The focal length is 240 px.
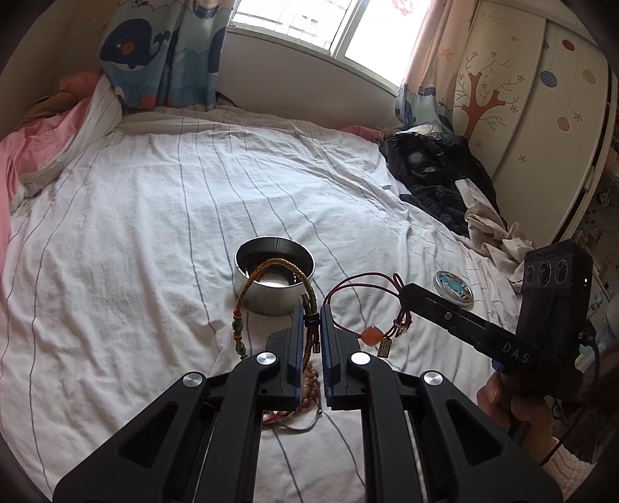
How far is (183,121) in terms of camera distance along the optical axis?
0.630 meters

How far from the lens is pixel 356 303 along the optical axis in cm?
32.5

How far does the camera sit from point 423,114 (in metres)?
1.034

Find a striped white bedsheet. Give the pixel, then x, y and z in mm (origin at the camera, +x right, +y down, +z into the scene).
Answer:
[154, 239], at (-207, -17, 275)

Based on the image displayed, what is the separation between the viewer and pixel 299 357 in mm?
83

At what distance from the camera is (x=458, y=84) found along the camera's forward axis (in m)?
1.153

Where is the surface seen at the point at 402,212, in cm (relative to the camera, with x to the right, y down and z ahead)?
(28.2, -11.9, 66.9)

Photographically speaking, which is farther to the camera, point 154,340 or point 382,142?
point 382,142

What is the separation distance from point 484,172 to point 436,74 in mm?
650

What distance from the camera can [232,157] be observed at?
0.593 metres

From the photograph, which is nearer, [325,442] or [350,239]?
[325,442]

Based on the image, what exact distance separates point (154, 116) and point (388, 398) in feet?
2.991

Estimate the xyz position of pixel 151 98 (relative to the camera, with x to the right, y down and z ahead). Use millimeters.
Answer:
(-566, -554, 588)

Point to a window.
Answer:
(309, 23)

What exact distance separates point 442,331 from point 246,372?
34.0cm

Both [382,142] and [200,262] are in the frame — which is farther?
[382,142]

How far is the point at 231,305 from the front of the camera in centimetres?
25.3

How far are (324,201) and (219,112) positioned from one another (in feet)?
2.076

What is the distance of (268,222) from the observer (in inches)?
16.13
